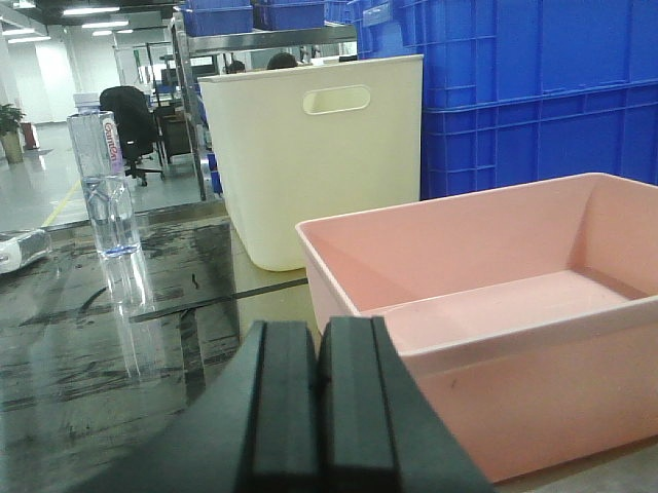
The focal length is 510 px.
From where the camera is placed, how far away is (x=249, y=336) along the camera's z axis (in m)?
0.104

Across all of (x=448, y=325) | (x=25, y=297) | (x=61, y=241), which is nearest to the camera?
(x=448, y=325)

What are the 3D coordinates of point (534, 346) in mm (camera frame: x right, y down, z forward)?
(110, 63, 261)

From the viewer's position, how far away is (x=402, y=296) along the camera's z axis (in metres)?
0.487

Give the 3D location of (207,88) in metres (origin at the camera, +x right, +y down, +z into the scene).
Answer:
(-0.129, -0.158, 0.597)

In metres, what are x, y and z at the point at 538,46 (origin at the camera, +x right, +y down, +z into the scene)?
(0.270, -0.217, 0.629)

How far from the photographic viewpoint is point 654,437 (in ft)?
1.019

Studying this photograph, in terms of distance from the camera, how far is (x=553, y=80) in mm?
648

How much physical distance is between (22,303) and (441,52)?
1.857 feet

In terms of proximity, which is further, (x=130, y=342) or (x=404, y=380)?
(x=130, y=342)

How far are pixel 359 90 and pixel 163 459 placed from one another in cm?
54.2

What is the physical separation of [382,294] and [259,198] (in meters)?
0.179

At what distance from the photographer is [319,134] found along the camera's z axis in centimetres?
55.2

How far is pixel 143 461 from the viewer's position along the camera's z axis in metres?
0.068

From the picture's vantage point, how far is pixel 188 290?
0.588 metres

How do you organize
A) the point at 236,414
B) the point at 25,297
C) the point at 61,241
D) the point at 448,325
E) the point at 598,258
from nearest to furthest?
the point at 236,414 → the point at 448,325 → the point at 598,258 → the point at 25,297 → the point at 61,241

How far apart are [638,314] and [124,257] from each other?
0.614 metres

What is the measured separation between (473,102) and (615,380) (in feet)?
1.358

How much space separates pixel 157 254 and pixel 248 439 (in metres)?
0.672

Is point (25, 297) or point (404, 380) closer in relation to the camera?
point (404, 380)

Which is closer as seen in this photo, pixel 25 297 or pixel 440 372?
pixel 440 372

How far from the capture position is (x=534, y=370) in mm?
267

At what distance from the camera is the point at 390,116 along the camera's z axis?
57.5 cm
